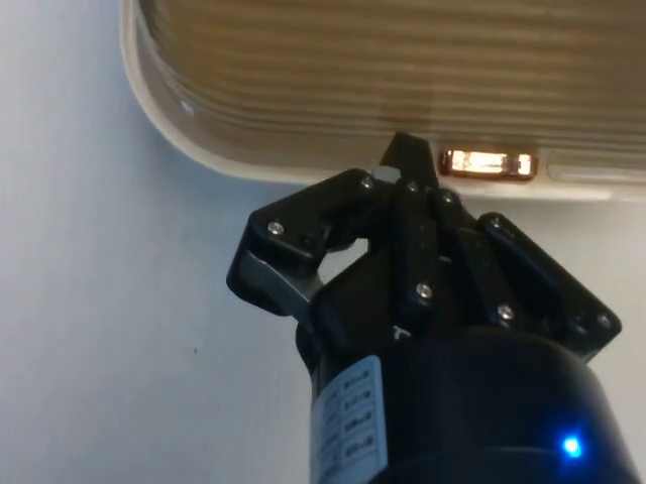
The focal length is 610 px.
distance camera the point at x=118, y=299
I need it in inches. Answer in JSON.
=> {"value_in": 18.4}
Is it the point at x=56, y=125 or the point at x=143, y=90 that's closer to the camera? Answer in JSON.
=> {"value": "point at x=143, y=90"}
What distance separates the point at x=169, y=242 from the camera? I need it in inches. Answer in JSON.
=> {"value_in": 18.1}
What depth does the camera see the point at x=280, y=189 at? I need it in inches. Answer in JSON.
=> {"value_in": 17.7}
